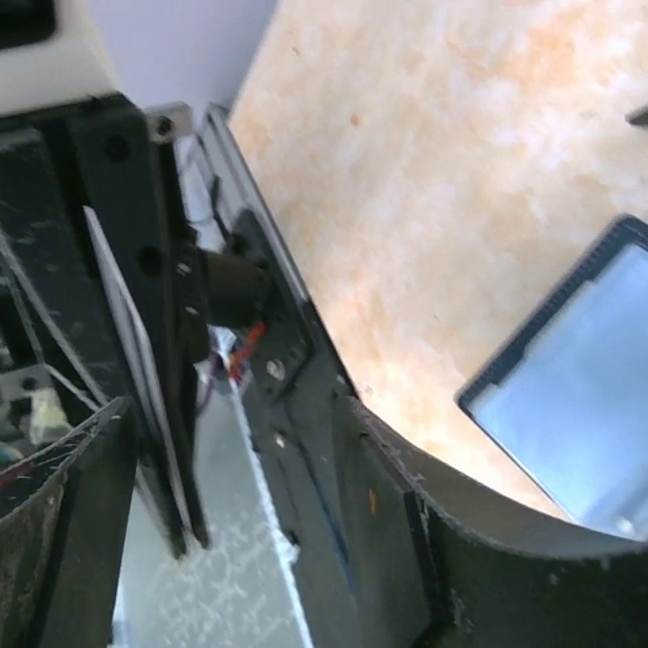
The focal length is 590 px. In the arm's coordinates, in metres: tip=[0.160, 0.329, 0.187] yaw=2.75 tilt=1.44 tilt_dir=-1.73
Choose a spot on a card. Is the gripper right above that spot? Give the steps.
Card: at (131, 344)
Where the gripper would land: (600, 468)
Error right in the picture: about -0.023 m
Error up in the picture: about 0.021 m
Picture right, in the arm's axes = (cos(yaw), sin(yaw)) = (cos(2.75), sin(2.75)) = (-0.924, 0.382)
Picture up, in the arm's axes = (-sin(yaw), cos(yaw)) = (-0.382, -0.924)
Move = error right * picture right + error up * picture up = -0.023 * (-0.924, 0.382) + 0.021 * (-0.382, -0.924) = (0.013, -0.028) m
Target = tip + move = (0.160, 0.329) + (0.013, -0.028) = (0.173, 0.301) m
Length of the move = sqrt(0.013^2 + (-0.028)^2) = 0.031 m
Lined up (within 0.02 m)? 0.031 >= 0.02, so no
